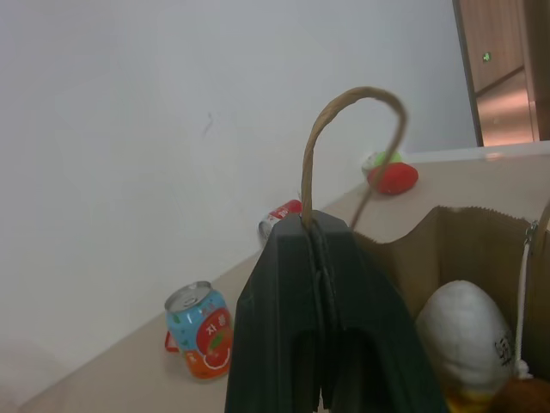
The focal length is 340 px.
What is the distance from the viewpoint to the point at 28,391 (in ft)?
1.454

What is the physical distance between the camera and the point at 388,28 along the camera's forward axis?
859 mm

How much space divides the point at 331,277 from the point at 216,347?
312 mm

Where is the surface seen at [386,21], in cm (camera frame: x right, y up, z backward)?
(28.0, 47.7, -85.6)

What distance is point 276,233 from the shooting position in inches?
3.12

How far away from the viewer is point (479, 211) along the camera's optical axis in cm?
21.1

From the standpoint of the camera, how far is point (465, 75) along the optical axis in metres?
1.095

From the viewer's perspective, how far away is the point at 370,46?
2.717 ft

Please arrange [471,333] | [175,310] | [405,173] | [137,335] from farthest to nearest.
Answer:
[405,173] > [137,335] > [175,310] > [471,333]

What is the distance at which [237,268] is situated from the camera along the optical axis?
0.596 metres

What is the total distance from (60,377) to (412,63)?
3.351ft

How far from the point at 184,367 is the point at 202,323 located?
0.285 ft

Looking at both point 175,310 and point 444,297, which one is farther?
point 175,310

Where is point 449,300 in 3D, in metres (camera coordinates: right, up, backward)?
(0.105, -0.055, -0.204)

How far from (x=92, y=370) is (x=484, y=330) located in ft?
1.576

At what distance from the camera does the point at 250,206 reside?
0.631 meters

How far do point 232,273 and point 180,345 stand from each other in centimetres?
25.0

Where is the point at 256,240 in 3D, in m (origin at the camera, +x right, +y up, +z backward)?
(-0.035, -0.057, -0.631)

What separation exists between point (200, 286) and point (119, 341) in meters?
0.231

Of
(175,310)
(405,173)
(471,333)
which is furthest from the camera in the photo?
(405,173)

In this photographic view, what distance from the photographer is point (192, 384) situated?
354 mm

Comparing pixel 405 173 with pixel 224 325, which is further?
pixel 405 173

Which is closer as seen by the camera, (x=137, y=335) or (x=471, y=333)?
(x=471, y=333)
